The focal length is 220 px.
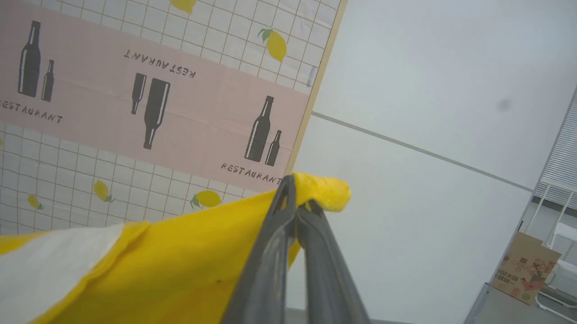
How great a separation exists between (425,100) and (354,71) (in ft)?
0.94

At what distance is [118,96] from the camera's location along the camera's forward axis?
565 mm

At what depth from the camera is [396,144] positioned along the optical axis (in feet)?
2.64

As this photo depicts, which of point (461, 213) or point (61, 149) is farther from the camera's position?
point (461, 213)

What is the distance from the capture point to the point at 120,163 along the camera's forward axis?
59.5 cm

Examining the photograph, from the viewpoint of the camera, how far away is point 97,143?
22.81 inches

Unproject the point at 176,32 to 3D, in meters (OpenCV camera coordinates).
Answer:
(-0.284, -0.328, 0.558)

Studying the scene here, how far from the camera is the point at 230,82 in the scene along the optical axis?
1.956 ft

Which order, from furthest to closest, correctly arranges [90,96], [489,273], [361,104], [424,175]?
[489,273] → [424,175] → [361,104] → [90,96]

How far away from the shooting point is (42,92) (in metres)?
0.54

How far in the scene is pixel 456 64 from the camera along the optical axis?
2.522 feet

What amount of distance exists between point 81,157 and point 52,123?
11.1 centimetres

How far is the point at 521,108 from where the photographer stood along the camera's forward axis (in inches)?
33.03

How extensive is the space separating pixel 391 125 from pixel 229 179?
1.895ft

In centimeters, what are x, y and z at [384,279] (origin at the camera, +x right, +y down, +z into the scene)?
(40.5, 49.7, 91.9)

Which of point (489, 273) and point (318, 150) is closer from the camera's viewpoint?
point (318, 150)

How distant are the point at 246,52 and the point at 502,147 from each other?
40.66 inches

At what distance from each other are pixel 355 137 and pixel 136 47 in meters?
0.69

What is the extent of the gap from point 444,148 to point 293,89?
0.63 meters

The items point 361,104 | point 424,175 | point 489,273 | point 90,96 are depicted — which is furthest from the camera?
point 489,273

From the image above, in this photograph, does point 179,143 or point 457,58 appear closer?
point 179,143

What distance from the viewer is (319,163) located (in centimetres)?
78.7

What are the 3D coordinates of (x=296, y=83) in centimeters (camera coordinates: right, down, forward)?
(2.6, -21.7, 62.0)
